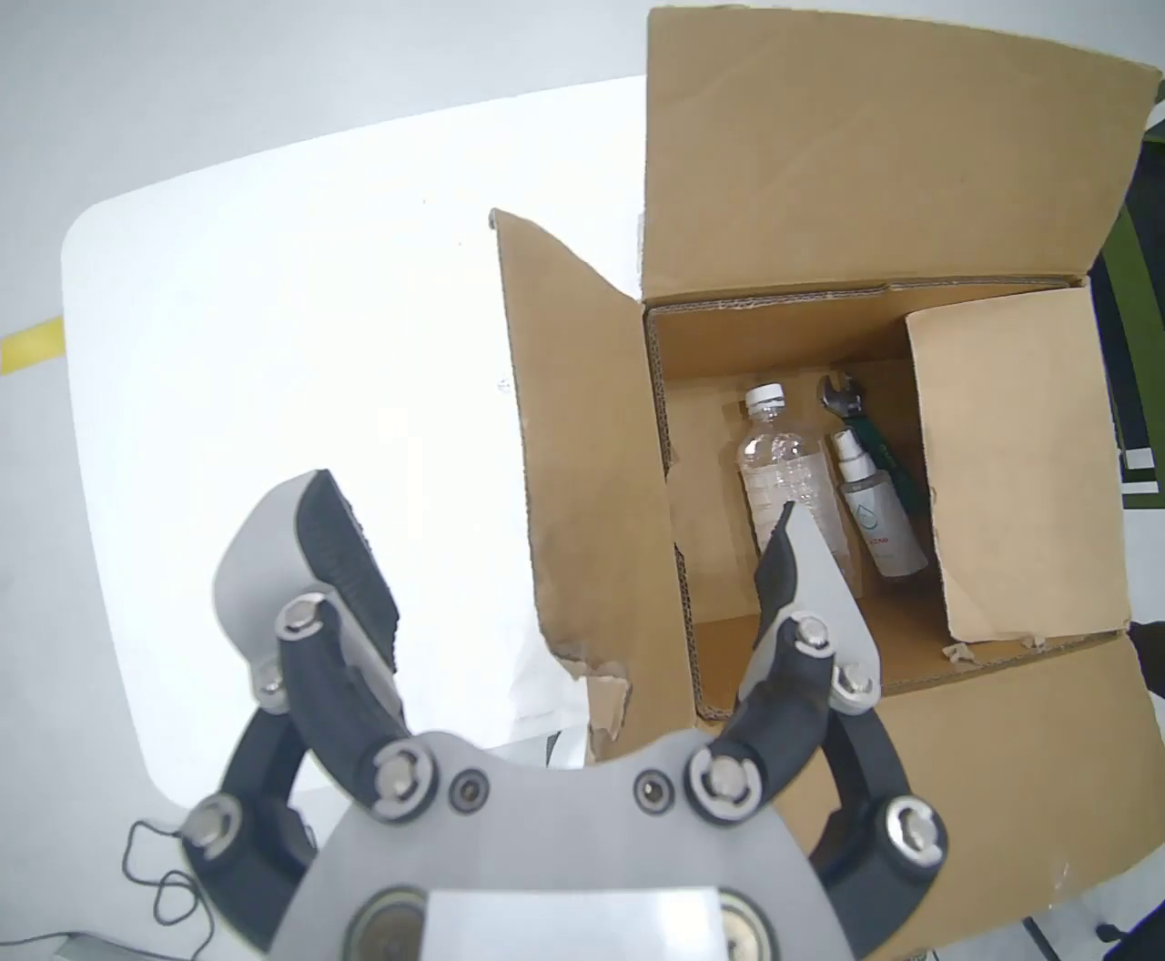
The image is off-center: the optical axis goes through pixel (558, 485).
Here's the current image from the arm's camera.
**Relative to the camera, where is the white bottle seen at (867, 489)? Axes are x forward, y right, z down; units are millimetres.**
361, 255, 4

